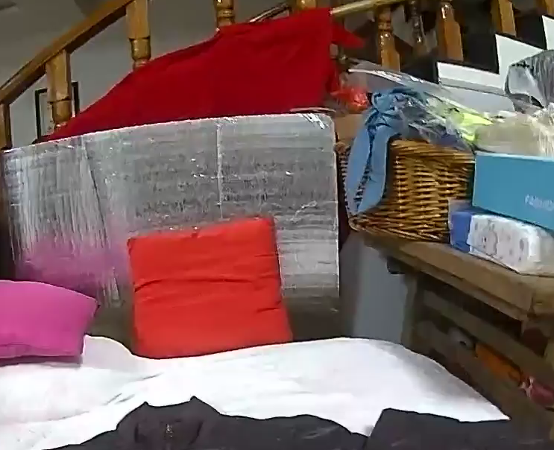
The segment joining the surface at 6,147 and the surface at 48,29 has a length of 3.372m.
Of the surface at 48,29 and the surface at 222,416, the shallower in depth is the surface at 222,416.
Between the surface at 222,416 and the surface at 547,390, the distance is 0.709m.
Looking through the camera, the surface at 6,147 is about 1.188m away.
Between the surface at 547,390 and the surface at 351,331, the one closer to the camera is the surface at 547,390.
